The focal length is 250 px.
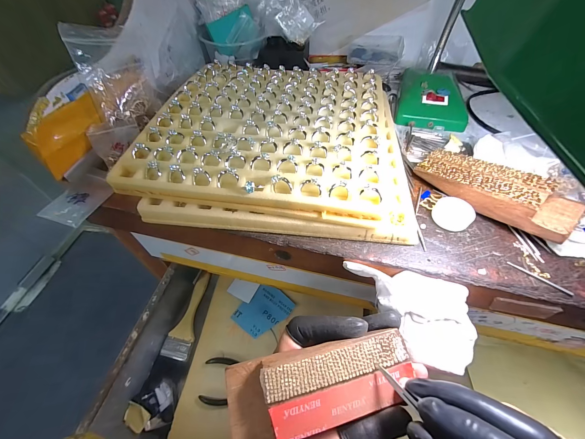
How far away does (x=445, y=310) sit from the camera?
19.7 cm

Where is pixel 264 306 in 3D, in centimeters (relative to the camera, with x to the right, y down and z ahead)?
(-4.7, 14.8, 41.9)

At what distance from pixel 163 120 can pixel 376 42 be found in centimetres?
37.1

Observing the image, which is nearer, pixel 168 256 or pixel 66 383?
pixel 168 256

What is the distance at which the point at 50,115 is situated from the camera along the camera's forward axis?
0.773 ft

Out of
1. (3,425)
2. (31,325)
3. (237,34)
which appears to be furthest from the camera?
(31,325)

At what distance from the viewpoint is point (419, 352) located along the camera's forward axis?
0.19 metres

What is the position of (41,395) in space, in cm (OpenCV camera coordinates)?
(-102.7, 71.9, 100.6)

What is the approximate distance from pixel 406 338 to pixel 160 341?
0.39 metres

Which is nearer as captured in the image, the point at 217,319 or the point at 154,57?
the point at 154,57

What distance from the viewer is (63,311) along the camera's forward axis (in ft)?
3.68

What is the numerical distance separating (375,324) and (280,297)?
0.25m

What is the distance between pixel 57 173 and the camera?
0.842 feet

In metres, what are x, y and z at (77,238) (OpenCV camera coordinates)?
(-1.146, 0.102, 1.312)

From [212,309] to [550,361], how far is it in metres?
0.50

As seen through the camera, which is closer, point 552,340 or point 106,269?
point 552,340

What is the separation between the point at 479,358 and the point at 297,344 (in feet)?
1.07

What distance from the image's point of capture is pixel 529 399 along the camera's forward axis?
12.43 inches

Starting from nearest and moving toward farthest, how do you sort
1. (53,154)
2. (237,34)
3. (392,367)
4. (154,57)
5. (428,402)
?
(428,402)
(392,367)
(53,154)
(154,57)
(237,34)

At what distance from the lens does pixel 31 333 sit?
1078mm

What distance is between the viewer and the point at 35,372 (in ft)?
3.33

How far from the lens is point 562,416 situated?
0.30 metres

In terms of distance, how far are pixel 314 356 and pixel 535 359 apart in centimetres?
37.1
